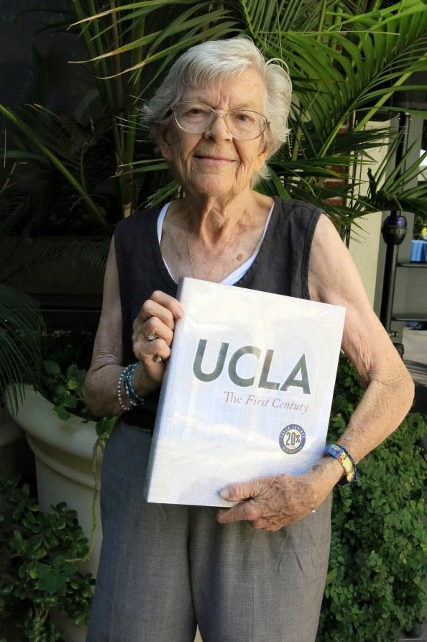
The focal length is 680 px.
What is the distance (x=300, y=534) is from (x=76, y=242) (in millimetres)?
1552

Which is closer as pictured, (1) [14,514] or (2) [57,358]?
(1) [14,514]

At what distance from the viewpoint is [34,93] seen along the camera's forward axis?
10.3ft

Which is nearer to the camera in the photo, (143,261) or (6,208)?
(143,261)

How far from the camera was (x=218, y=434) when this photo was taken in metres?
1.23

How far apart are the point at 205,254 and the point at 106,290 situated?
26cm

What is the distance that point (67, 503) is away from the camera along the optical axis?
243 cm

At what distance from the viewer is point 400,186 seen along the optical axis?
2560 mm

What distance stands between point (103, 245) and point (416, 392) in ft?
7.42

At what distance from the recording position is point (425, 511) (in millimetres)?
2404

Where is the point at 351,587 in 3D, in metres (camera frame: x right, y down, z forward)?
(0.44, 0.84, 2.17)

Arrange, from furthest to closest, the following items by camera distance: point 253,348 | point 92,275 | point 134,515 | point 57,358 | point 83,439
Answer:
point 92,275, point 57,358, point 83,439, point 134,515, point 253,348

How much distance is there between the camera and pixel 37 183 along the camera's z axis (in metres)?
2.88

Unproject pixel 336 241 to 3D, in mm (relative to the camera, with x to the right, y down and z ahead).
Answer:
(250, -163, 1383)

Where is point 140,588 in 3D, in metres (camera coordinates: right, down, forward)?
(-0.15, 0.55, 1.41)

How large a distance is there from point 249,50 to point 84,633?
2.05 meters

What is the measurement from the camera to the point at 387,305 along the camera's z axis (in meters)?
3.19

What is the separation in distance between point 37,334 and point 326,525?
4.45 feet

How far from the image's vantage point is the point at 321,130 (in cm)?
236

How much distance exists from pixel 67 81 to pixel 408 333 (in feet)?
7.32

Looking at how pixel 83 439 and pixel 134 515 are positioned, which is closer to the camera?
pixel 134 515

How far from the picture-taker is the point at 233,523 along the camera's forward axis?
1352mm

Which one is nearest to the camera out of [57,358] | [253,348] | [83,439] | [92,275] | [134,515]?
[253,348]
